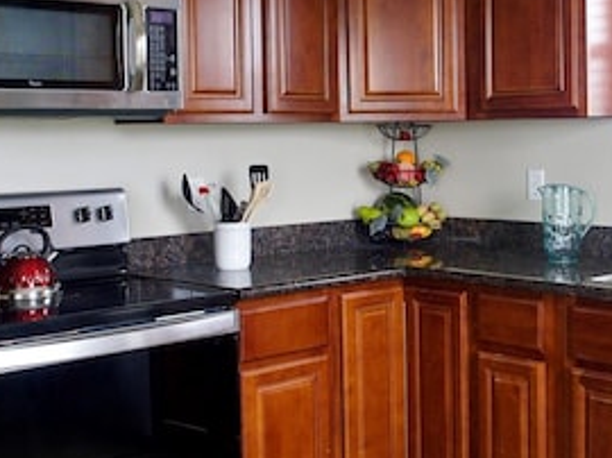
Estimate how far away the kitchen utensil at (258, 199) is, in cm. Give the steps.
Edges: (263, 175), (249, 224)
Physical span ≈ 16.6 cm
Span in the image = √((263 - 249)² + (224 - 175)²) = 51 px
Focal length ≈ 1080 px
Depth = focal length × physical span / span in the image = 1080 × 16.6 / 51 = 351.5 cm
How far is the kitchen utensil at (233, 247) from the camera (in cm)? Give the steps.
Edges: (234, 221), (234, 272)
Physical span ≈ 16.2 cm
Span in the image = 272 - 221 = 51 px
Depth = focal length × physical span / span in the image = 1080 × 16.2 / 51 = 343.1 cm
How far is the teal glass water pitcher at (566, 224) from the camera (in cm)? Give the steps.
Edges: (563, 183), (568, 266)
Physical span ≈ 27.4 cm
Span in the image = √((568 - 563)² + (266 - 183)²) = 83 px
Depth = focal length × physical span / span in the image = 1080 × 27.4 / 83 = 356.5 cm
